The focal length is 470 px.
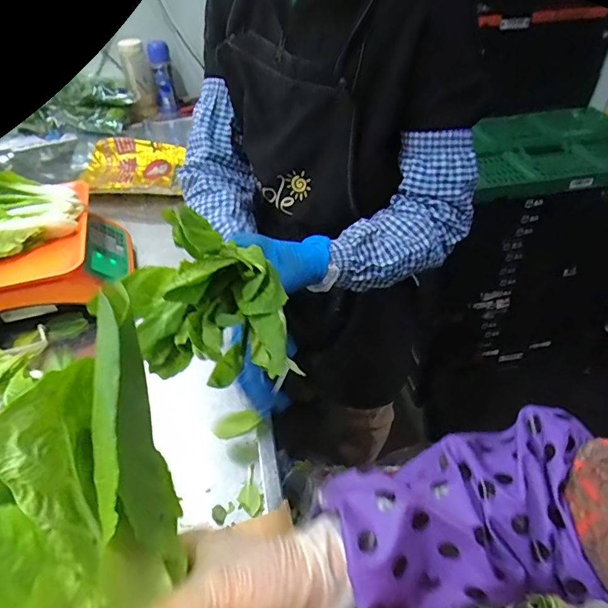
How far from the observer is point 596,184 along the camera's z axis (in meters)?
1.096

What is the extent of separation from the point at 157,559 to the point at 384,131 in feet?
1.666

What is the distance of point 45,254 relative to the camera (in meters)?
0.709

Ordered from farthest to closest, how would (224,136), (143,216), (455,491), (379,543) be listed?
(143,216), (224,136), (455,491), (379,543)

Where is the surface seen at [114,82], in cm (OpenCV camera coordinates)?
(-53.3, -62.5, 133.2)

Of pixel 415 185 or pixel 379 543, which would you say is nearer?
pixel 379 543

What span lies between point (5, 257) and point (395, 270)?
564 mm

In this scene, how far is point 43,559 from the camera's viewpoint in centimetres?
22.0

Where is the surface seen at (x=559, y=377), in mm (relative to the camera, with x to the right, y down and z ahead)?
(795, 228, 1473)

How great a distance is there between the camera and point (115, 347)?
0.754 ft

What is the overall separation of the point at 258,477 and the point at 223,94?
49.6 centimetres

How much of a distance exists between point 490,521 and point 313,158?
45.8 centimetres

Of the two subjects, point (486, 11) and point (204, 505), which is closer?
point (204, 505)

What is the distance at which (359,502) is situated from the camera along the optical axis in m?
0.289

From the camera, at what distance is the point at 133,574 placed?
23.2 centimetres

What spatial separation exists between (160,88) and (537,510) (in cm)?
140.1

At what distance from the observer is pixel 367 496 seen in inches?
11.44

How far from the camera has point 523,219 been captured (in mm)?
1117

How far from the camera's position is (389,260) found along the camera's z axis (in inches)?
21.94

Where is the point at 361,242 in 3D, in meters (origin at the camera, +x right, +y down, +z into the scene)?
(0.068, -0.073, 0.559)

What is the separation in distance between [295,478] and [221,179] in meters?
0.674

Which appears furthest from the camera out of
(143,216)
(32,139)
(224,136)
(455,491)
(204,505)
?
(32,139)

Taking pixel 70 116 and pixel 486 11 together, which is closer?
pixel 486 11
